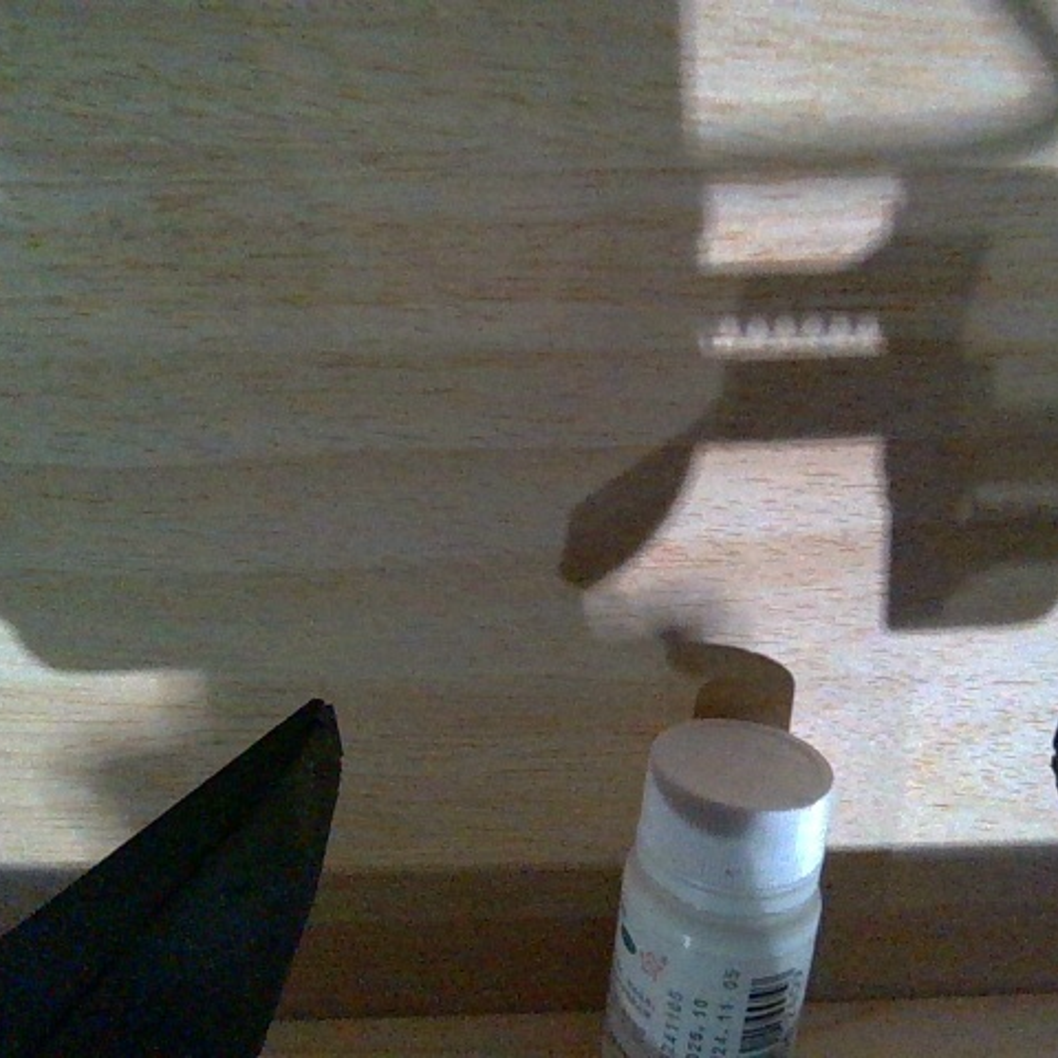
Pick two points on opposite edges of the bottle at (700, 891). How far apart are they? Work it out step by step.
Physical size: about 2.8 cm
Edge pixels: (622, 883), (821, 905)
Size in pixels = sqrt((821 - 622)^2 + (905 - 883)^2) = 200 px
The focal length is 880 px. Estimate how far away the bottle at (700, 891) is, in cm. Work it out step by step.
Depth = focal length * physical size / size in pixels = 880 * 2.8 / 200 = 12.3 cm
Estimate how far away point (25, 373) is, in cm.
11.8
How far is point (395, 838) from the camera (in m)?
0.143
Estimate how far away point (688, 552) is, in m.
0.129
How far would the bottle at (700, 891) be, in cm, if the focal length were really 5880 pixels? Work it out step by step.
Depth = focal length * physical size / size in pixels = 5880 * 2.8 / 200 = 82.3 cm
